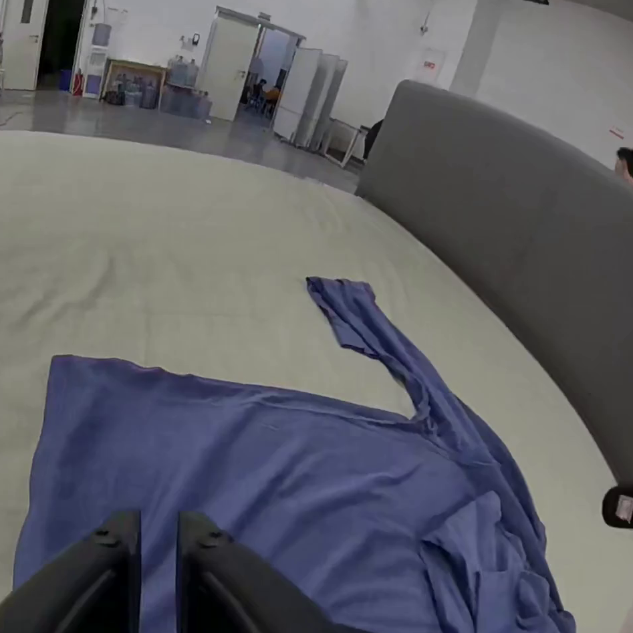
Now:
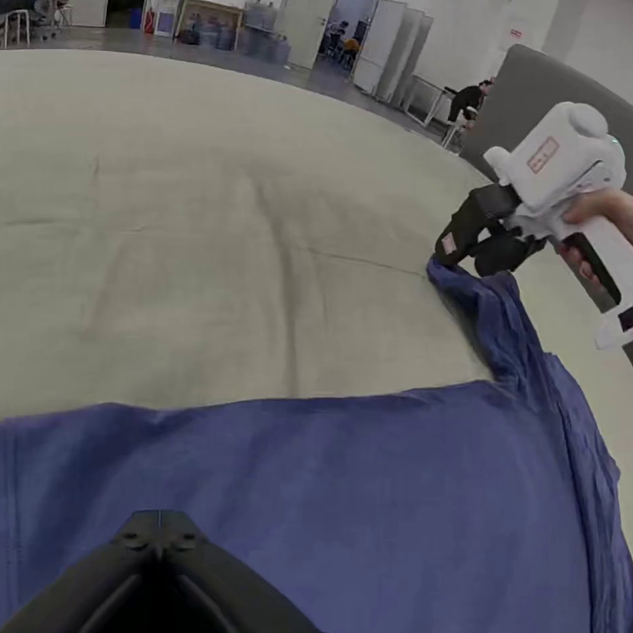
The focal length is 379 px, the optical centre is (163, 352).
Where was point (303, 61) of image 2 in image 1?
[224, 114]
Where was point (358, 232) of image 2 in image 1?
[197, 291]
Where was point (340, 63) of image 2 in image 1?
[262, 113]
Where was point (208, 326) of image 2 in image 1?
[40, 382]
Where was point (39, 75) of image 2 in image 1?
out of view
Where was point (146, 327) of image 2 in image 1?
out of view
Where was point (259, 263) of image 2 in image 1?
[92, 330]
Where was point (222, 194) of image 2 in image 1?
[76, 274]
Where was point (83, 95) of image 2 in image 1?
out of view
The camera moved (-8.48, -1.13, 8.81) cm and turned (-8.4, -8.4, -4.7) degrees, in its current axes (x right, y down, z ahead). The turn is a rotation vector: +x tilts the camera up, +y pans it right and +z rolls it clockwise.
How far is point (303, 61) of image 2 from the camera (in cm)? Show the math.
Match in image 1: (224, 114)
Lens distortion: too large to triangulate
Depth ~ 506.9 cm
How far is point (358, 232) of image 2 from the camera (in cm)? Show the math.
Match in image 1: (197, 291)
Lens distortion: too large to triangulate
Depth ~ 34.5 cm
